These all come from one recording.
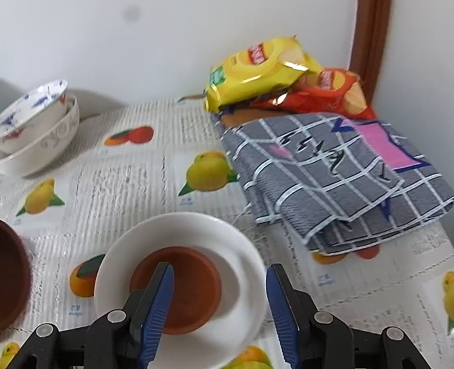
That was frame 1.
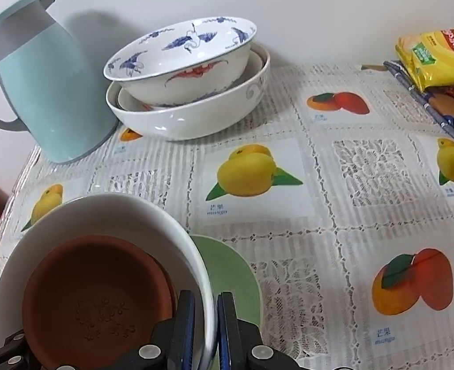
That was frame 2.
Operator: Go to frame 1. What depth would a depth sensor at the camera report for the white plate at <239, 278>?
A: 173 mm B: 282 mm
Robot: A: 173 mm
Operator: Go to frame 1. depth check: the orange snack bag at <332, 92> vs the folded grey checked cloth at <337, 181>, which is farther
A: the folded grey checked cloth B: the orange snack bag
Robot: B: the orange snack bag
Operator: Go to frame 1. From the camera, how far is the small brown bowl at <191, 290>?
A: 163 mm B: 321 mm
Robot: A: 163 mm
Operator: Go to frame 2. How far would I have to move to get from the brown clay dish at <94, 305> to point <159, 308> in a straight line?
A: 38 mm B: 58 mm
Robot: A: 38 mm
